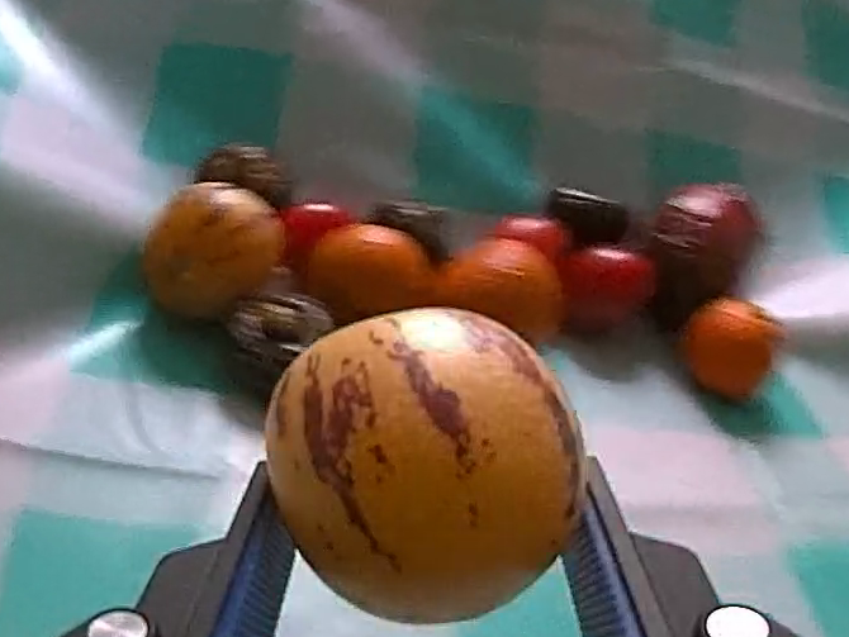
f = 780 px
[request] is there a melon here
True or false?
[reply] true
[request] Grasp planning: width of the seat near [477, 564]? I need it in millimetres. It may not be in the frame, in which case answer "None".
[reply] None
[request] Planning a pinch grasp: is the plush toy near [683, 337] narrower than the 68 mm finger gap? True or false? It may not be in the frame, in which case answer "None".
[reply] None
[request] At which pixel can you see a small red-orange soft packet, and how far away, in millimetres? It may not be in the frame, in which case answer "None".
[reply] None
